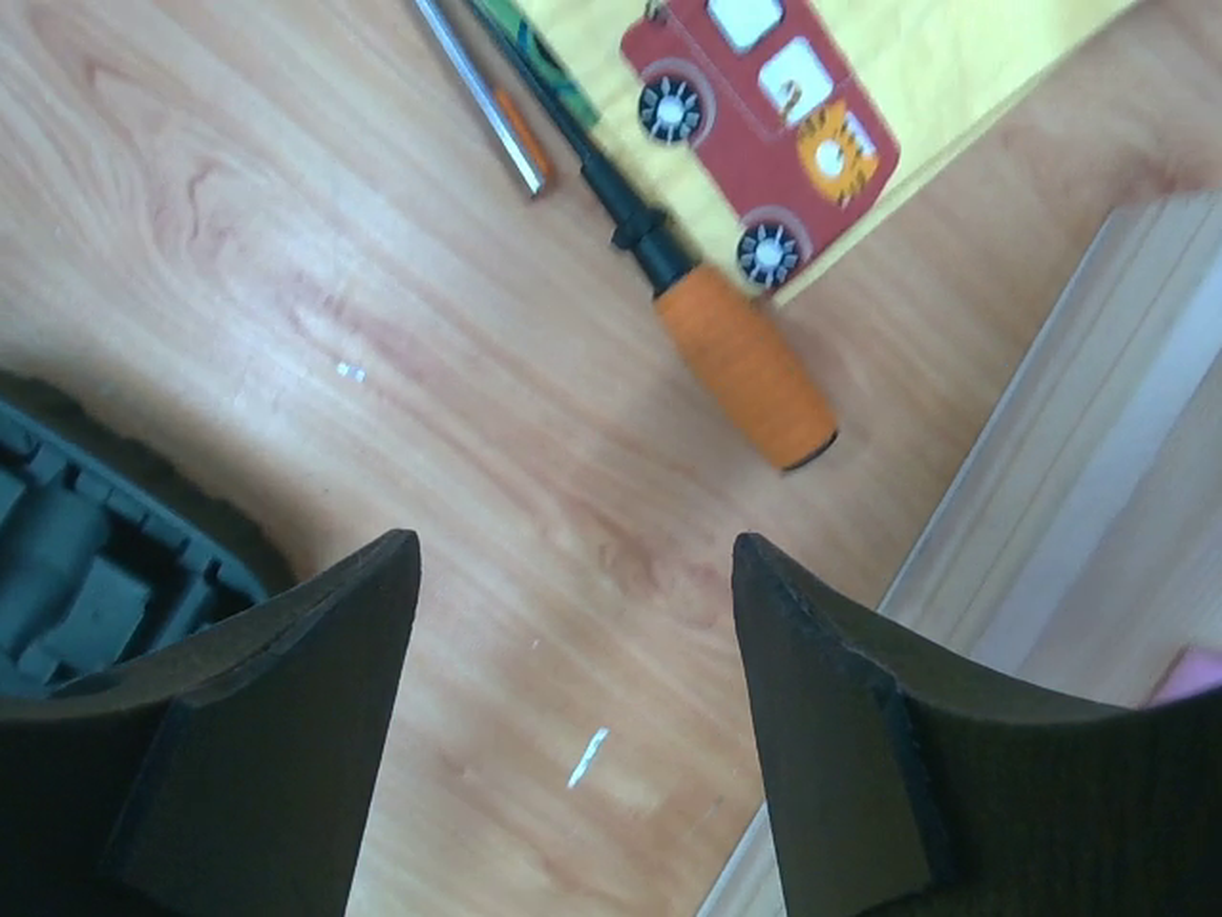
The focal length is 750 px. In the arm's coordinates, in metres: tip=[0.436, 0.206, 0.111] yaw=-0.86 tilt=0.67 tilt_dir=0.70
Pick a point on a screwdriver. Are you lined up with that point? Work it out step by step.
Screwdriver: pixel (728, 342)
Going straight down, the gripper lands at: (583, 458)
Error right in the picture ≈ 0.042 m
Error up in the picture ≈ 0.038 m
Picture right, in the arm's axes = (cos(yaw), sin(yaw)) = (cos(-0.86), sin(-0.86)) = (0.652, -0.758)
Picture up, in the arm's axes = (-sin(yaw), cos(yaw)) = (0.758, 0.652)
Move = error right × picture right + error up × picture up = 0.042 × (0.652, -0.758) + 0.038 × (0.758, 0.652) = (0.056, -0.007) m
Goal = tip + move = (0.436, 0.206) + (0.056, -0.007) = (0.492, 0.199) m
Distance to move = √(0.056² + (-0.007)²) = 0.056 m
Lined up (within 0.02 m)? 0.056 ≥ 0.02, so no
